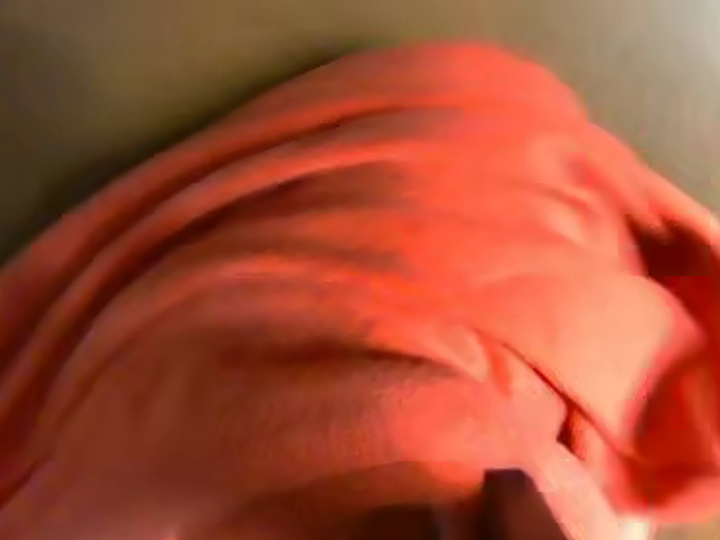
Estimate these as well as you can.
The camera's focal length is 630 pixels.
Say the depth of point (346, 47). (Unit: meters) Roughly is fine. 0.15 m
Depth reading at point (246, 0) in meters? Roughly is fine. 0.15 m
Could you estimate how far point (163, 4) is from the camera in meters? Roughly is fine. 0.15 m
depth from camera for point (537, 54)
(Unit: meters) Roughly is fine. 0.15 m
